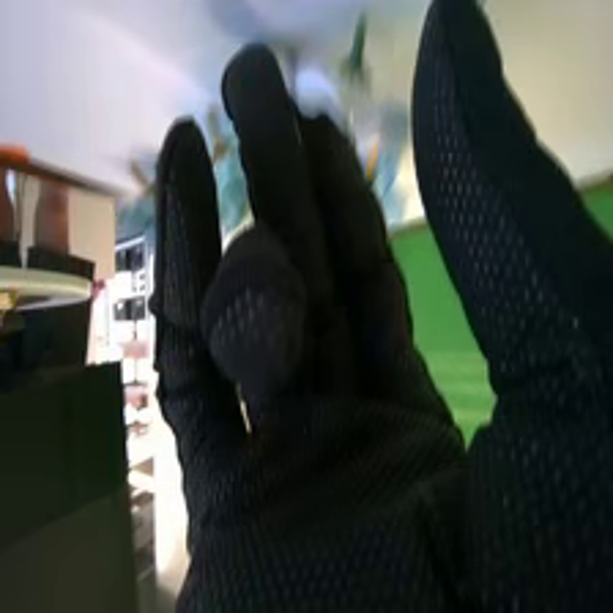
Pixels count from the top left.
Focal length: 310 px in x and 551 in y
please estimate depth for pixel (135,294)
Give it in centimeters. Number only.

515.8

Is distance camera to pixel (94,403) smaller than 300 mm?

no

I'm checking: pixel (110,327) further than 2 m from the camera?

yes

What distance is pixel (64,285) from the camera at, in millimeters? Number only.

587

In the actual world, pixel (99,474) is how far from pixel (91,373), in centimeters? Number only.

11.9

